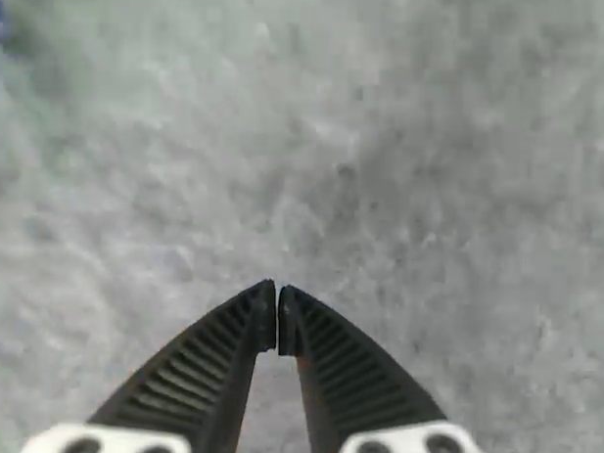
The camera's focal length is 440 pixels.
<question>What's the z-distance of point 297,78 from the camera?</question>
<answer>Roughly 0.153 m.</answer>
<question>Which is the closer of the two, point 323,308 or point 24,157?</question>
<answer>Point 323,308.</answer>
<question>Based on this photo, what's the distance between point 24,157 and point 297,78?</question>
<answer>Roughly 0.098 m.</answer>
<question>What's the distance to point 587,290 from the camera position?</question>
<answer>Roughly 0.161 m.</answer>
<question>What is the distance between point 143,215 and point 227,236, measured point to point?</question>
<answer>Roughly 0.030 m.</answer>
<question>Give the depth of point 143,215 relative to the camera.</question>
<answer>Roughly 0.157 m.</answer>
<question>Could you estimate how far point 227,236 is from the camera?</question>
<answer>Roughly 0.157 m.</answer>
